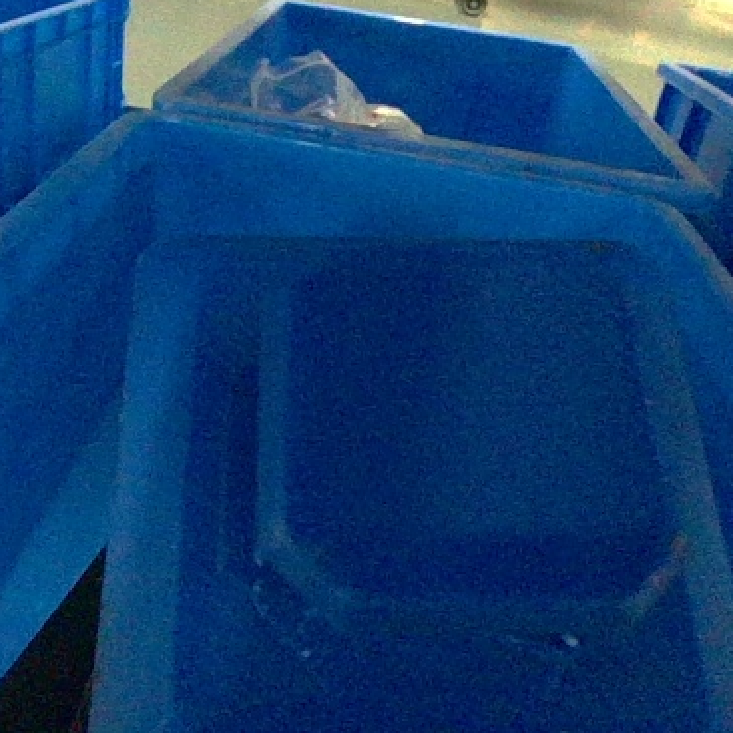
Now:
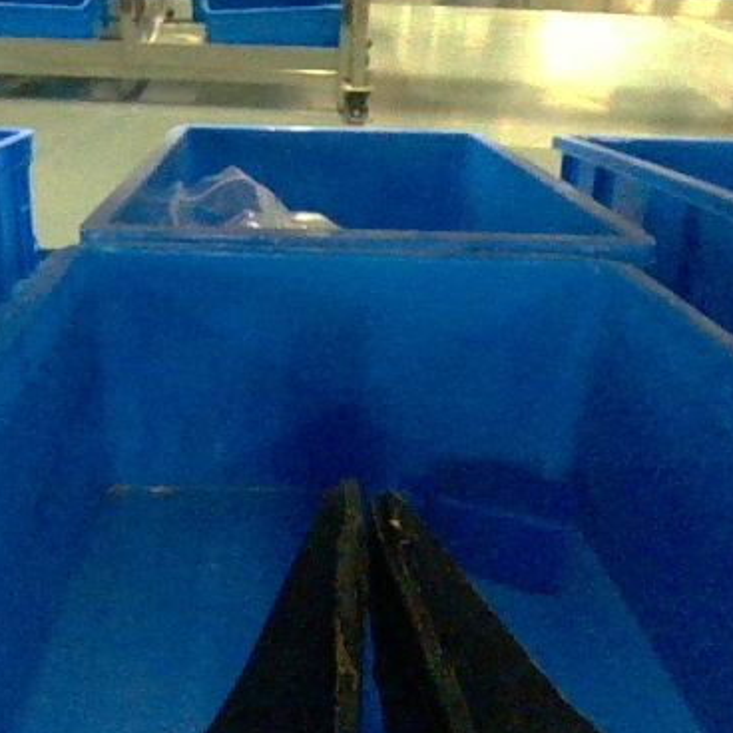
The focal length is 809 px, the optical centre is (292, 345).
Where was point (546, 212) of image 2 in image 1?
[622, 142]
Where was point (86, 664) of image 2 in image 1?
[103, 489]
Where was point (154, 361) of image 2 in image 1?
[205, 233]
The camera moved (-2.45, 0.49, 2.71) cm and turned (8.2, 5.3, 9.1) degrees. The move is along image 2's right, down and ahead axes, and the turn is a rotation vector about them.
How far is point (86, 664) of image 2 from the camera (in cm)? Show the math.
Match in image 1: (103, 489)
Lens distortion: small
With the camera's turn undone = (103, 489) rotated by (-8.2, -5.3, -9.1) degrees = (50, 654)
Shift in x = 50 - 86 = -36 px
Pixels from centre = 50 - 292 = -242 px
Depth = (focal length · move right - pixels from centre · move ahead) / shift = (809 · (-2.45) - (-242) · 2.71) / (-36) = (-1982.05 - (-655.82)) / (-36) = -1326.23 / (-36) = 36.8 cm
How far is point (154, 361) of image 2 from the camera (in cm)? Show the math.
Match in image 1: (205, 233)
Lens distortion: small
With the camera's turn undone = (205, 233) rotated by (-8.2, -5.3, -9.1) degrees = (122, 369)
Shift in x = 122 - 154 = -32 px
Pixels from centre = 122 - 292 = -170 px
Depth = (focal length · move right - pixels from centre · move ahead) / shift = (809 · (-2.45) - (-170) · 2.71) / (-32) = (-1982.05 - (-460.7)) / (-32) = -1521.35 / (-32) = 47.5 cm
